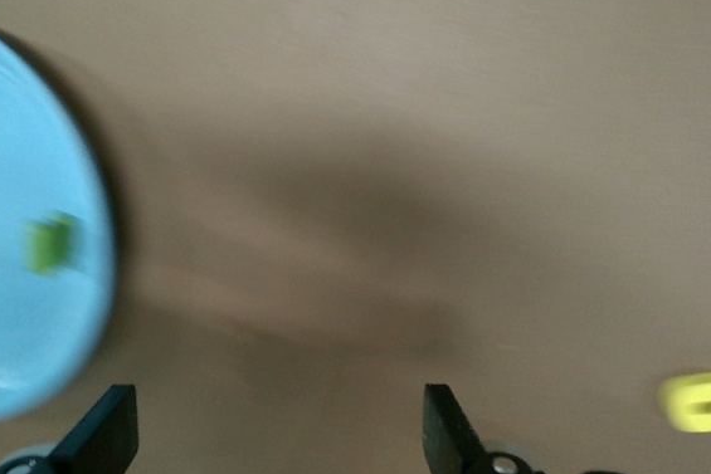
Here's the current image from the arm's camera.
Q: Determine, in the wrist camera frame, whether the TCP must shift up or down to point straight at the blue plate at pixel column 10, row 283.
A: up
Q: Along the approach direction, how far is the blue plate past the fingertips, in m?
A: 0.07
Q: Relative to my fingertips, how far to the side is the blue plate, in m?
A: 0.13 to the left
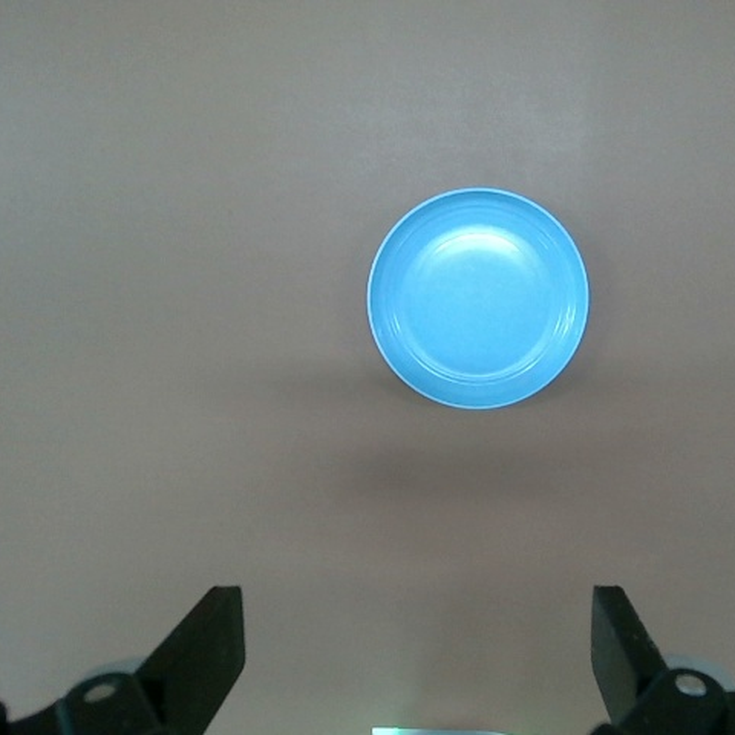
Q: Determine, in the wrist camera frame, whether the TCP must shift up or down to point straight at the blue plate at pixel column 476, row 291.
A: up
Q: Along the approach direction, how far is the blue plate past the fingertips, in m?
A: 0.39
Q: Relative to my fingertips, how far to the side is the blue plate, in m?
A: 0.03 to the right
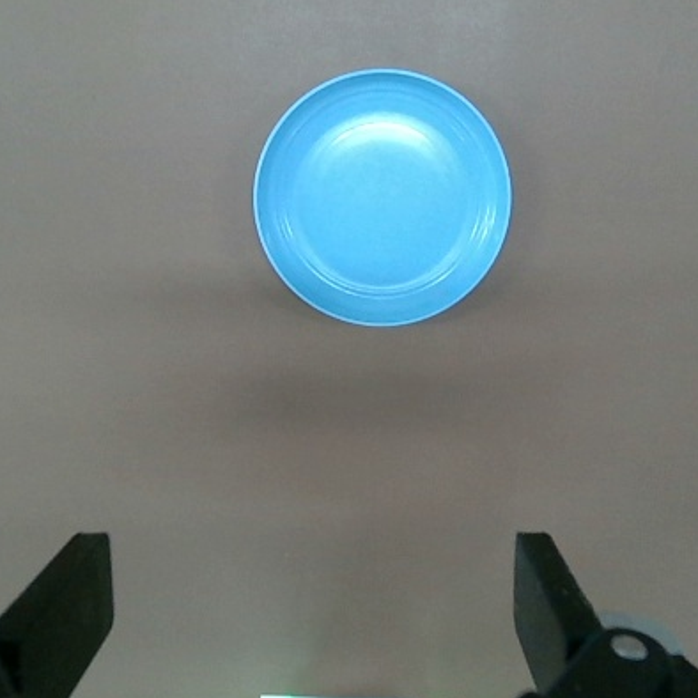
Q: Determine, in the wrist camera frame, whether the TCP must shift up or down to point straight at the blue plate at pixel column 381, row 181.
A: up
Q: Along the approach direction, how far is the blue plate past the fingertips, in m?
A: 0.39
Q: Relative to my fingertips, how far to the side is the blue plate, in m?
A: 0.03 to the right
